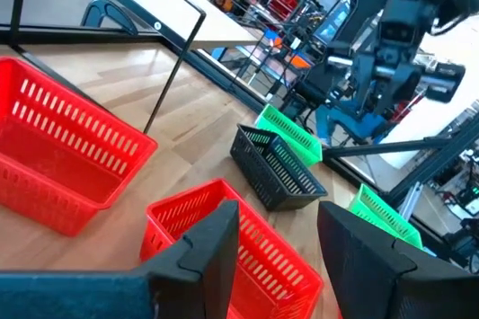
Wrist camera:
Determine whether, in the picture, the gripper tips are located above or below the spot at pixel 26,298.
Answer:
Above
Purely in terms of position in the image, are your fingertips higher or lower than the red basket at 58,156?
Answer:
Lower
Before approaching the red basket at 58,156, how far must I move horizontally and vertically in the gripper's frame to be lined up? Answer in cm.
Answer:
left 20.5, then down 3.4
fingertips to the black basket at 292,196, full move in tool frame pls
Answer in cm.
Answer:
right 4.0, then down 13.2, then forward 28.5
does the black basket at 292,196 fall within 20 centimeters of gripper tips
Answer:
Nope
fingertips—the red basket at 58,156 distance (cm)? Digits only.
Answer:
26.9
